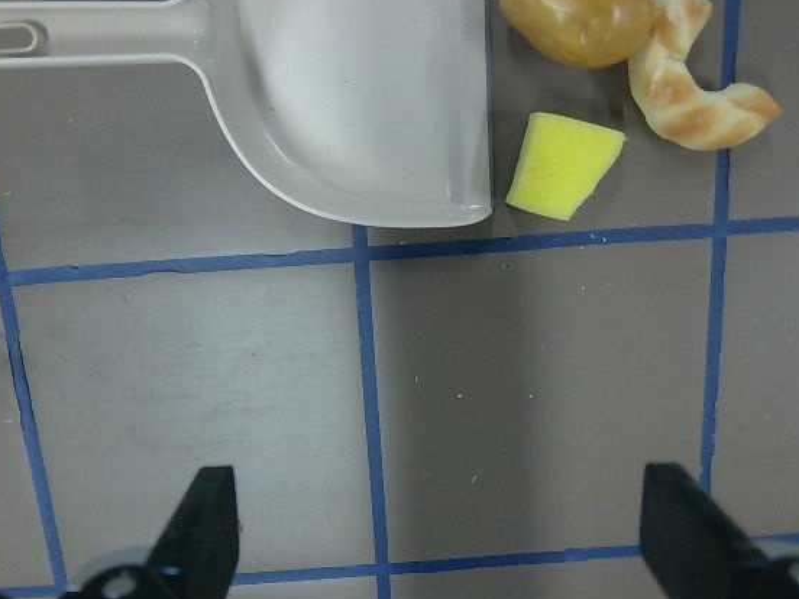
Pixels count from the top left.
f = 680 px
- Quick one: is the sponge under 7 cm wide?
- yes
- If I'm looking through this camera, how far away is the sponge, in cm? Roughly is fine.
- about 41 cm
